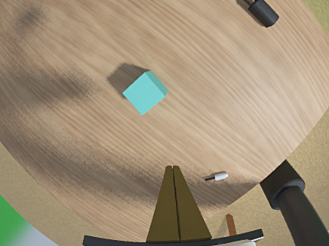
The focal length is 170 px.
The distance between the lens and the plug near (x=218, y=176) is 0.265 m.
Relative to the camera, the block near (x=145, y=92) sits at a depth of 0.188 m.
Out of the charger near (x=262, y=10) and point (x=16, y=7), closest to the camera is the charger near (x=262, y=10).
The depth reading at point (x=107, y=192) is 0.318 m.
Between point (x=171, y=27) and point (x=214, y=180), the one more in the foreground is point (x=171, y=27).
